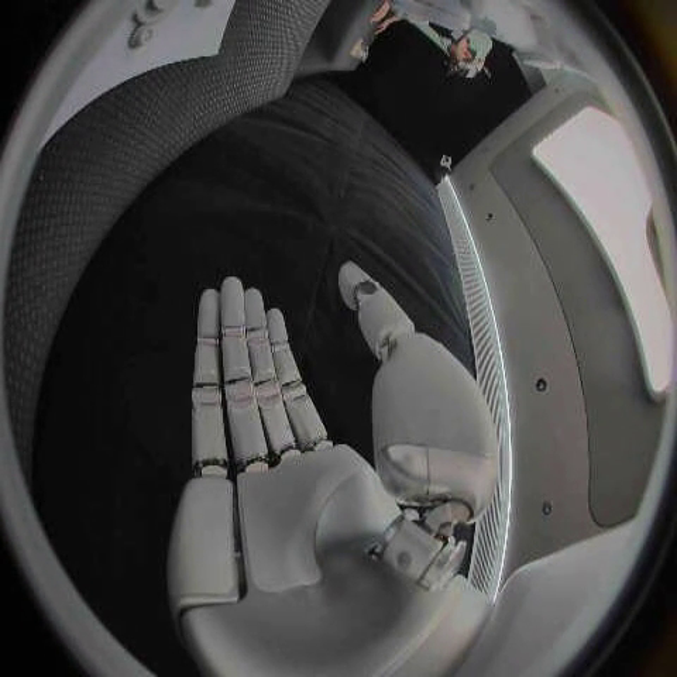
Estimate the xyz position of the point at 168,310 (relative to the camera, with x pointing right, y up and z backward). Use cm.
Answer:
(-46.8, 6.2, -42.0)

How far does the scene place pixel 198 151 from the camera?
0.547 m

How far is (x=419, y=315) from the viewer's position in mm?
1133

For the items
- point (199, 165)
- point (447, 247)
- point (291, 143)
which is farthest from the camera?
point (447, 247)

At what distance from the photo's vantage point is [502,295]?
156.2 cm

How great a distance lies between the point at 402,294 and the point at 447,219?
1.890 m

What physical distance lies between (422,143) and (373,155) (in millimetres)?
1304

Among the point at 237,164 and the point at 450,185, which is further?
the point at 450,185

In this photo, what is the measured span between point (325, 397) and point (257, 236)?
537 mm

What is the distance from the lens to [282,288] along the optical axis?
2.154 feet

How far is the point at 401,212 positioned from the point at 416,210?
367mm

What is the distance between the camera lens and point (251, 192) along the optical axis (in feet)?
2.218

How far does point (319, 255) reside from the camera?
0.787 m

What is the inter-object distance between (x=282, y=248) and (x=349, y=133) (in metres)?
1.377

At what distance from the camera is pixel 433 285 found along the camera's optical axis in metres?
1.361

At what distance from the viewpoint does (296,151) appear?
0.892 meters

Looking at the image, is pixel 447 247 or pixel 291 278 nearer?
pixel 291 278

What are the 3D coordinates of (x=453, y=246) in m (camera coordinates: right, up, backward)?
(1.468, 0.900, -1.943)

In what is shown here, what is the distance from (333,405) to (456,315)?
4.754 ft

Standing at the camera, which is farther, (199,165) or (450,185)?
(450,185)

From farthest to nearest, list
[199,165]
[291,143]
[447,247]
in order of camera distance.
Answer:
[447,247] → [291,143] → [199,165]

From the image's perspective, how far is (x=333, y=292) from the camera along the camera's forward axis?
0.770 m

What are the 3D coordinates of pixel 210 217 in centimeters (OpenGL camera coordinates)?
(-44.3, 35.1, -55.5)
